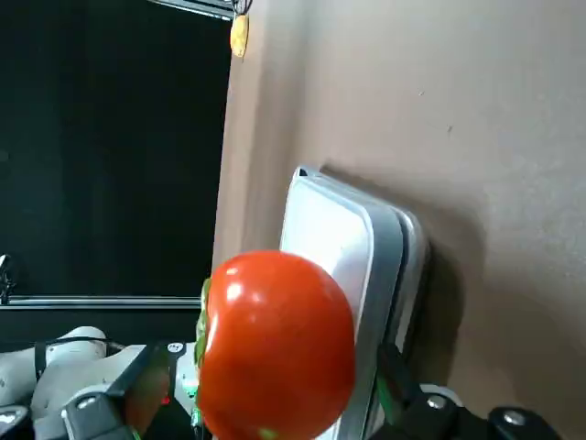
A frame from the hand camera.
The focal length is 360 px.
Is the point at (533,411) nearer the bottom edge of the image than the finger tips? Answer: Yes
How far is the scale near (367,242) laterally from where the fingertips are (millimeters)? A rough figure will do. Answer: Right 40 mm
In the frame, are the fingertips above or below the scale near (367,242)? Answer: Below
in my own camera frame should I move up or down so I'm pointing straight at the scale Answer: Up
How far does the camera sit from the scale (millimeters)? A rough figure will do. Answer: Approximately 153 mm
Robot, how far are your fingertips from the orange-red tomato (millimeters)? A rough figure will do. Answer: Approximately 31 mm
